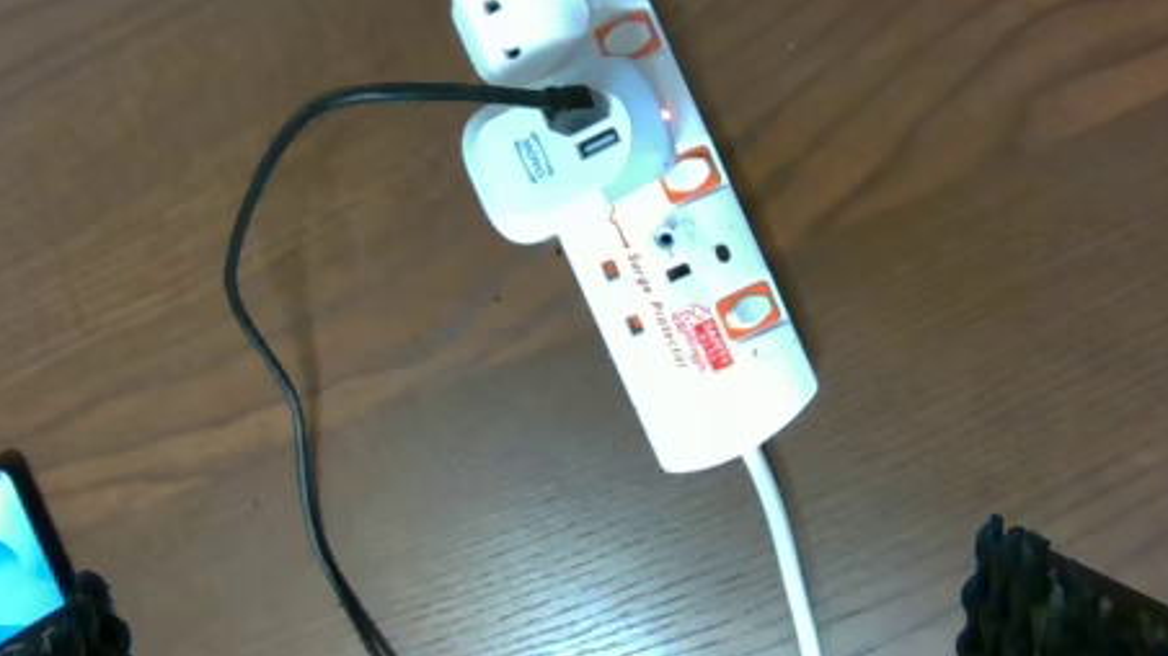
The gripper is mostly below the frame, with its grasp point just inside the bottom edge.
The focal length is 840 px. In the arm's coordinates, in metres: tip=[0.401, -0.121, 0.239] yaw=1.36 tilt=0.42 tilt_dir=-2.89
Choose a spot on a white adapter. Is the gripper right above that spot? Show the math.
White adapter: pixel (543, 164)
Going straight down, the gripper lands at: (643, 396)
Offset right in the image ≈ -0.032 m
Offset up in the image ≈ 0.082 m
Image right, in the arm's axes = (cos(yaw), sin(yaw)) = (cos(1.36), sin(1.36)) = (0.209, 0.978)
Image up, in the arm's axes = (-sin(yaw), cos(yaw)) = (-0.978, 0.209)
Move = offset right · image right + offset up · image up = -0.032 · (0.209, 0.978) + 0.082 · (-0.978, 0.209) = (-0.087, -0.014) m
New position = tip + move = (0.401, -0.121) + (-0.087, -0.014) = (0.314, -0.135) m
Distance to move = √((-0.087)² + (-0.014)²) = 0.088 m
Lined up (within 0.02 m)? 0.088 ≥ 0.02, so no
